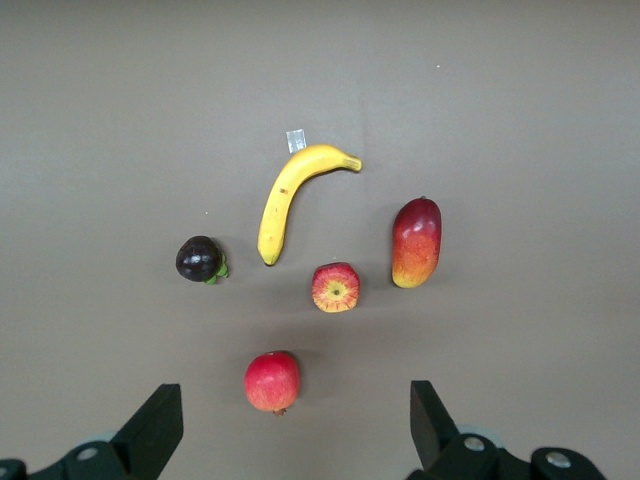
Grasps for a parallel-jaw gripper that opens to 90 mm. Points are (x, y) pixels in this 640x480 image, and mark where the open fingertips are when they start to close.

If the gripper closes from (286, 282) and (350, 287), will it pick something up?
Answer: No

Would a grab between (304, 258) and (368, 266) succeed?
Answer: No

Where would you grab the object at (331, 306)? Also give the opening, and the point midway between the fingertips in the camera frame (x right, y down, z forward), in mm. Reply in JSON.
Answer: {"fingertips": [[305, 284], [367, 284]], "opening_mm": 83, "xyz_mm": [17, 54, 524]}

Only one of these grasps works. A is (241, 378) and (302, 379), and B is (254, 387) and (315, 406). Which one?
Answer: A

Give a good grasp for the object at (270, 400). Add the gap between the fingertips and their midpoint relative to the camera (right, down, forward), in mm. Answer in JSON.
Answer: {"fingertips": [[241, 370], [303, 390]], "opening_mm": 90, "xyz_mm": [-70, 190, 540]}

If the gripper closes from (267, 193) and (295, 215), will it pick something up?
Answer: Yes

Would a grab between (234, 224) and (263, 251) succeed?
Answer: No

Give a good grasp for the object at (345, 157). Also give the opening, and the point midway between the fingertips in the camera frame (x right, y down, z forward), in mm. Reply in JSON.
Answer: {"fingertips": [[271, 175], [302, 203]], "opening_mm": 57, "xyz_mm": [-50, -75, 535]}

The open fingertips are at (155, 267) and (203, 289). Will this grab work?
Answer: No

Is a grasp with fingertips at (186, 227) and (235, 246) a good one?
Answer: No

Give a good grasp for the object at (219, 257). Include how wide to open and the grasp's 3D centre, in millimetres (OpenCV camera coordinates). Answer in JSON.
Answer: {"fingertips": [[188, 231], [215, 285]], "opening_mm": 84, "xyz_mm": [-167, 20, 534]}

